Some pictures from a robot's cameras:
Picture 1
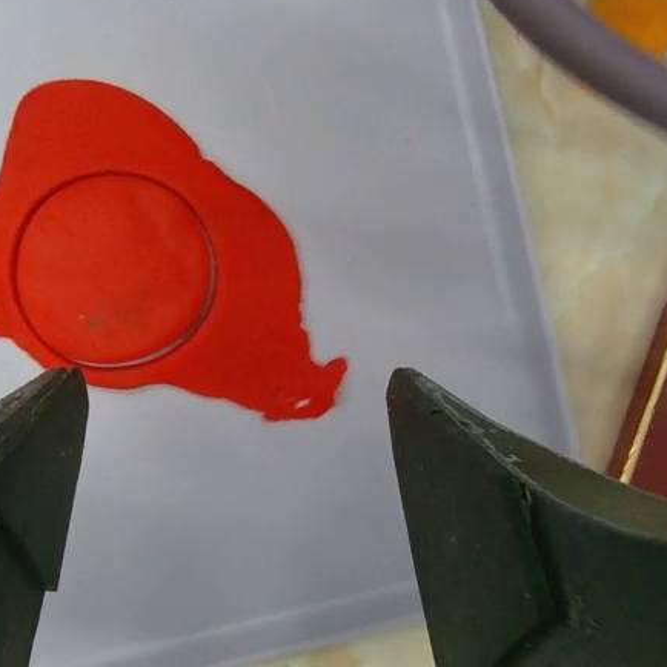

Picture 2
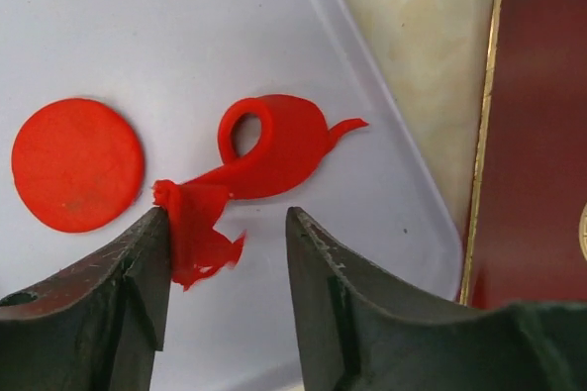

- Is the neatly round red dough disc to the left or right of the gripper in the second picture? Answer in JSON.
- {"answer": "left"}
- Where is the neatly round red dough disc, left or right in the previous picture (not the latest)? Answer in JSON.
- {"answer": "left"}
